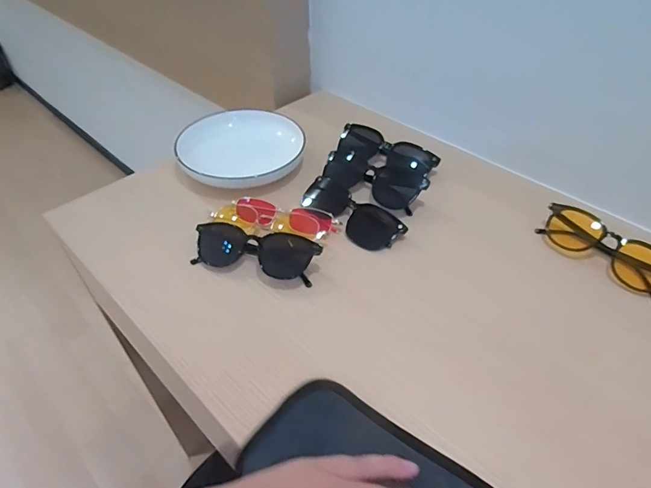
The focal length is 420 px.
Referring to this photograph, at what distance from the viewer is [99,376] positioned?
1.26m

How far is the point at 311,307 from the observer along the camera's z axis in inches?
17.00

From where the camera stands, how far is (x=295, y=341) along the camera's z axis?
1.339 feet

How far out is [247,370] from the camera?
1.292 feet

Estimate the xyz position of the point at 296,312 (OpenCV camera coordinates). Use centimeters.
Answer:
(-2.9, 7.0, 42.9)

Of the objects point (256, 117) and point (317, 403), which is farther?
point (256, 117)

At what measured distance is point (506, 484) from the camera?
0.32 metres

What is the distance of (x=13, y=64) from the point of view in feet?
7.19

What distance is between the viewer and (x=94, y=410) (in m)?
1.23

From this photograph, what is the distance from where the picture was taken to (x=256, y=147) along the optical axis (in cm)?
60.2

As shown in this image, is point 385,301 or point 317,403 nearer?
point 317,403

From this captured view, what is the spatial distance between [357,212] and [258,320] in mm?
174

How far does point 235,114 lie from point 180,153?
3.88 inches

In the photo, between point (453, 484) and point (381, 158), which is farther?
point (381, 158)

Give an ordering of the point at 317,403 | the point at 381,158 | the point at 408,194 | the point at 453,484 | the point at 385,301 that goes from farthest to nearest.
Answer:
the point at 381,158, the point at 408,194, the point at 385,301, the point at 317,403, the point at 453,484

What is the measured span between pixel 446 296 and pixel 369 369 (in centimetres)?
13.3

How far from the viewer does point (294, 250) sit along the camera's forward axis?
439mm

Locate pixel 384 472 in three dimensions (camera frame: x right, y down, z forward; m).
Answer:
(0.043, 0.164, 0.304)

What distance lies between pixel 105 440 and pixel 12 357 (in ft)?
1.47

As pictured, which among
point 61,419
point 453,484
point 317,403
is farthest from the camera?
point 61,419

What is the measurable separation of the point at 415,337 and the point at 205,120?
40.7cm

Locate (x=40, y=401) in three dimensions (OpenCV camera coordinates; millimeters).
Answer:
(-831, 460, 1239)

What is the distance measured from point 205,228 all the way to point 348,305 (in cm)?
18.2
